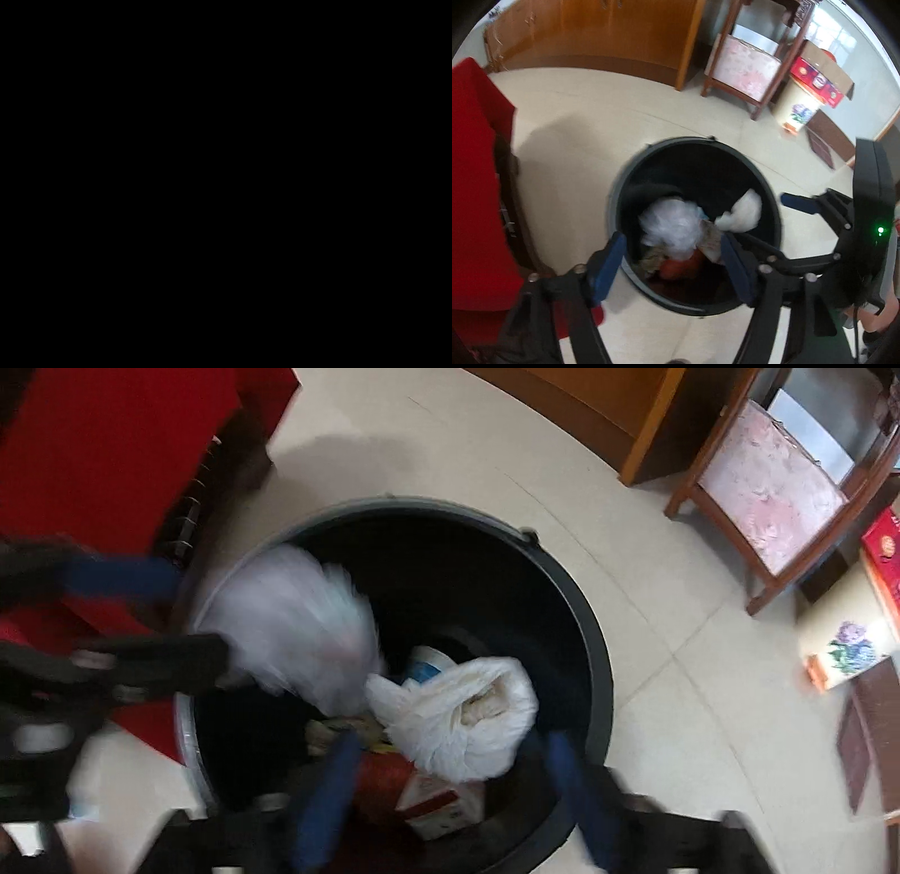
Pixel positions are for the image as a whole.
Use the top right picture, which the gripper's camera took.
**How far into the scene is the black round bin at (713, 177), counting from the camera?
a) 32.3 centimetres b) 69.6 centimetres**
a

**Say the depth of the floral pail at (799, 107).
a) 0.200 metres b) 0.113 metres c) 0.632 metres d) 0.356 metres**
c

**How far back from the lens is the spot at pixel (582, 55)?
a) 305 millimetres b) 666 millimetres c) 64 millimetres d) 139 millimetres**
b

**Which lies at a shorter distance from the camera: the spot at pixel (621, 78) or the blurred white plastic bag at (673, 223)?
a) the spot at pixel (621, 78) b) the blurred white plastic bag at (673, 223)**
b

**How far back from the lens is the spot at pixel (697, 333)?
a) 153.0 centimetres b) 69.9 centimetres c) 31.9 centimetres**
c

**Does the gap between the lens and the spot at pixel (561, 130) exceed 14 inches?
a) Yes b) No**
a

